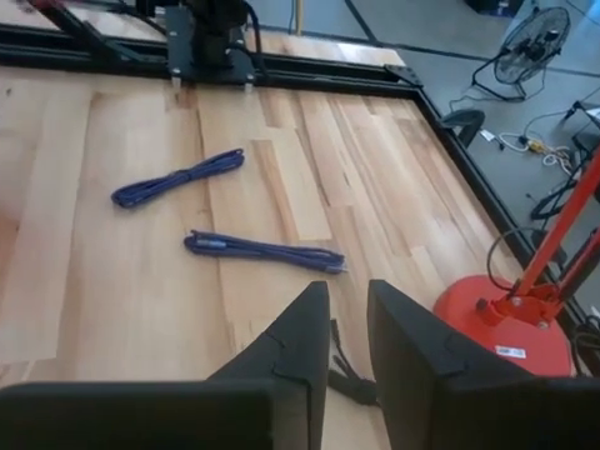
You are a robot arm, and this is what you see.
Could you estimate how far the spot at (469, 329) is from the camera? Measure in centimetres. Use a full sentence.
=> The spot at (469, 329) lies at roughly 40.6 cm from the camera.
The spot at (598, 255) from the spot at (116, 226), distance? Measure in centimetres. Use a full sentence.
=> Measured point to point, the spot at (598, 255) and the spot at (116, 226) are 44.0 cm apart.
What depth does the camera see the spot at (239, 294) at? Measure in centimetres. Use a full sentence.
=> Seen from the camera, the spot at (239, 294) lies at a depth of 40.3 cm.
